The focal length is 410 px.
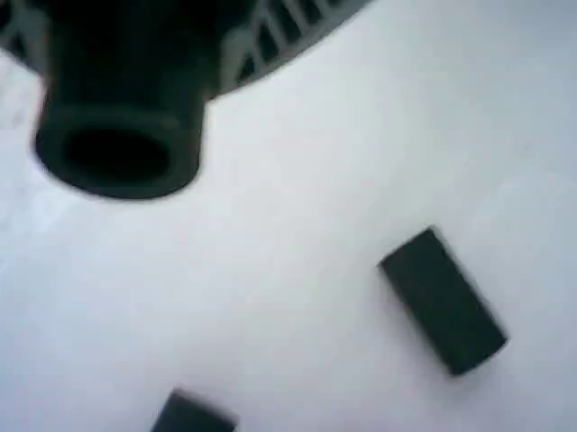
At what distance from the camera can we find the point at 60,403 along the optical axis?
0.260 metres

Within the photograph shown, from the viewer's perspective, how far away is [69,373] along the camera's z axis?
262 mm

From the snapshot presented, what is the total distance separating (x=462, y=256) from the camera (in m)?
0.277

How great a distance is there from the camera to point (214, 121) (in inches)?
9.89

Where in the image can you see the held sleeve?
[117, 135]

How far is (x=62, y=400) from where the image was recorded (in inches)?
10.25

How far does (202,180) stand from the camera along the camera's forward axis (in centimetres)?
25.6

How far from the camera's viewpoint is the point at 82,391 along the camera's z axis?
0.263 metres
